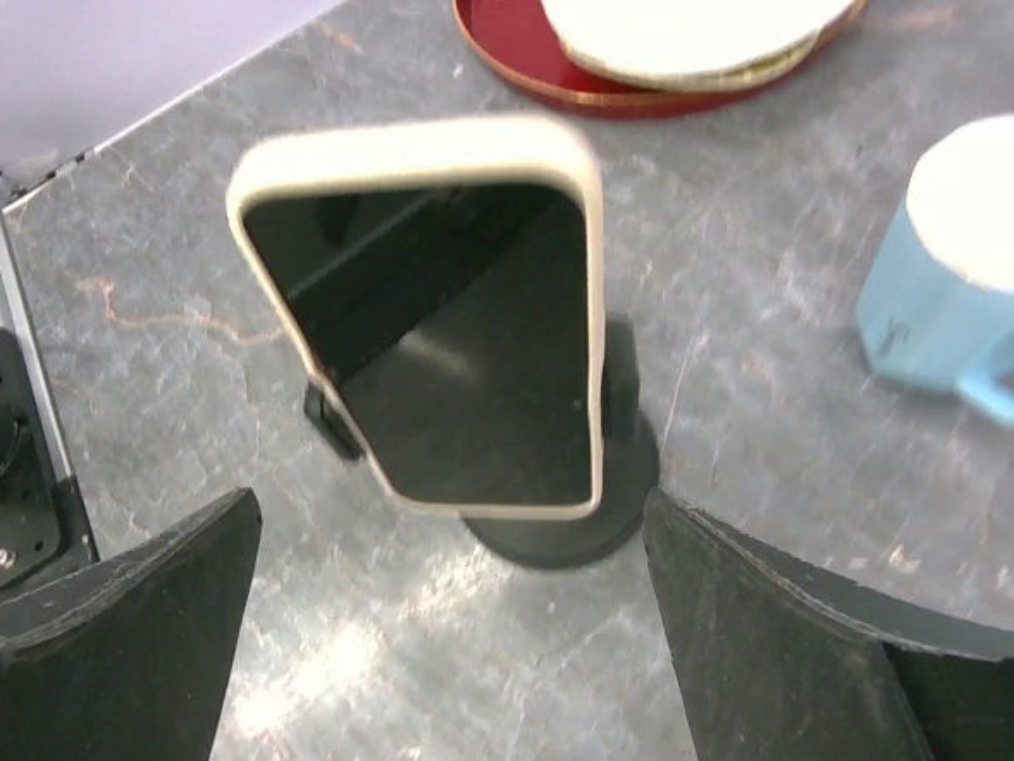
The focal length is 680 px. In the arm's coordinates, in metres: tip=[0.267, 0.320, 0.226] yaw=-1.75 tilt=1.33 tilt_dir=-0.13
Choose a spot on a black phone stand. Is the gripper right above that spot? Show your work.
Black phone stand: at (534, 543)
Spot straight below the gripper: (539, 639)
Error right in the image ≈ 0.001 m
Error up in the image ≈ 0.045 m
Image right, in the arm's axes = (cos(yaw), sin(yaw)) = (cos(-1.75), sin(-1.75)) = (-0.178, -0.984)
Image up, in the arm's axes = (-sin(yaw), cos(yaw)) = (0.984, -0.178)
Move = error right · image right + error up · image up = 0.001 · (-0.178, -0.984) + 0.045 · (0.984, -0.178) = (0.044, -0.009) m
Goal = tip + move = (0.267, 0.320) + (0.044, -0.009) = (0.311, 0.311) m
Distance to move = √(0.044² + (-0.009)²) = 0.045 m
Lined up (within 0.02 m)? 0.045 ≥ 0.02, so no
